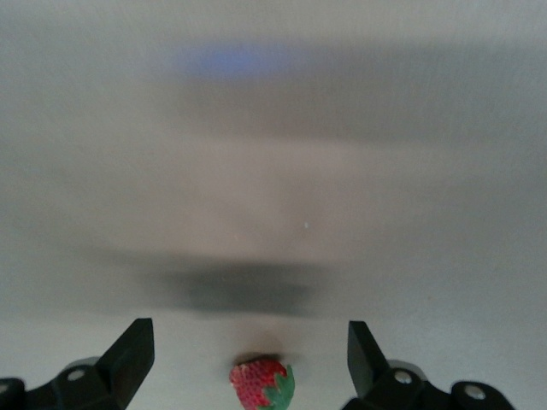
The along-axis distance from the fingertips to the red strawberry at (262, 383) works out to 1.0 centimeters.
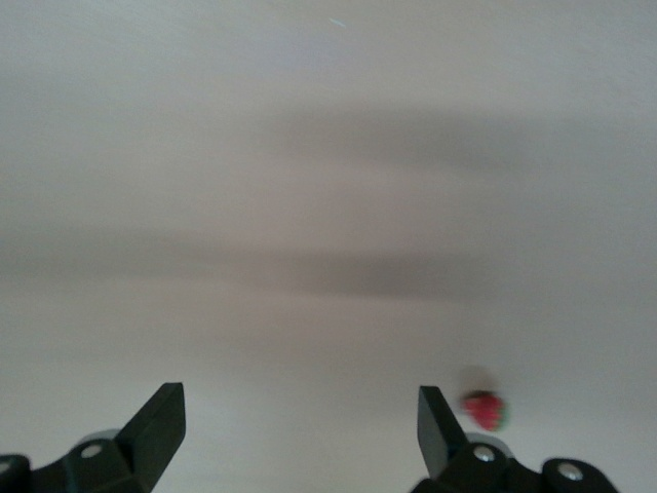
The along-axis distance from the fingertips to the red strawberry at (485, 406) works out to 16.2 centimeters.
